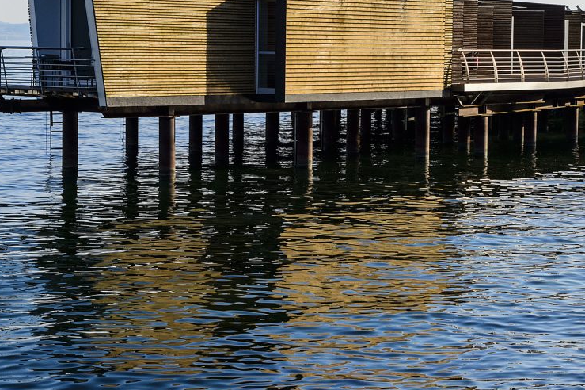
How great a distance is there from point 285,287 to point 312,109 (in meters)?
15.8

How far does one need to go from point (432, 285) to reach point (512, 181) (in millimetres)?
17865

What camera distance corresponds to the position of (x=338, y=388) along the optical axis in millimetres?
14891

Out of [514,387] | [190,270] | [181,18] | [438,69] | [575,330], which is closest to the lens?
[514,387]

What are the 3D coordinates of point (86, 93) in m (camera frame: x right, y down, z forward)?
(-5.62, -2.76, 31.27)

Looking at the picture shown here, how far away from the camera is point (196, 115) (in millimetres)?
37040

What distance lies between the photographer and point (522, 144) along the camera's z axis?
50.0 metres

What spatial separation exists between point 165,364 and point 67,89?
56.4 feet

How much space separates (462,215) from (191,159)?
36.0ft

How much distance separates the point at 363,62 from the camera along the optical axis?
36.4 meters

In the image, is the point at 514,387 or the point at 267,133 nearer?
the point at 514,387

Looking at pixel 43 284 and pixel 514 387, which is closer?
pixel 514 387

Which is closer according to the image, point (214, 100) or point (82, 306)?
point (82, 306)

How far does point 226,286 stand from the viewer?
69.6 feet

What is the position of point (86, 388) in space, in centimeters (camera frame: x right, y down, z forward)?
(-265, 249, 1475)

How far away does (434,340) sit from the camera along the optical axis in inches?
687

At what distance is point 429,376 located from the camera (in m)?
15.5

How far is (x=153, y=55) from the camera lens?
30465 mm

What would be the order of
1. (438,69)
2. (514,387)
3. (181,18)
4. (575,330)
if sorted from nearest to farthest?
(514,387) → (575,330) → (181,18) → (438,69)

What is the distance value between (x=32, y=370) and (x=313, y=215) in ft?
48.7

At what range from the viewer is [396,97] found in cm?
3826

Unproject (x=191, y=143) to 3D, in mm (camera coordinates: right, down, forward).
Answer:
(-3345, -1713, 37859)

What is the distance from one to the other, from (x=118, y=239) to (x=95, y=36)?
6.04 m
